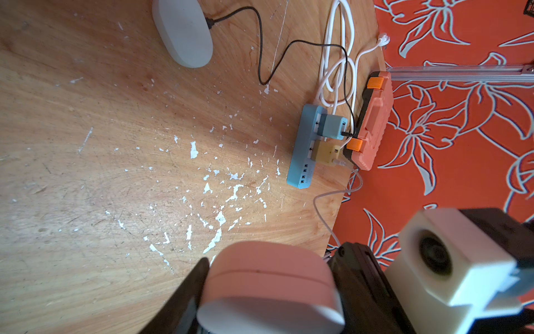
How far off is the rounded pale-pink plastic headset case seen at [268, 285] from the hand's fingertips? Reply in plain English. The rounded pale-pink plastic headset case is located 3.2 centimeters from the end effector's fingertips.
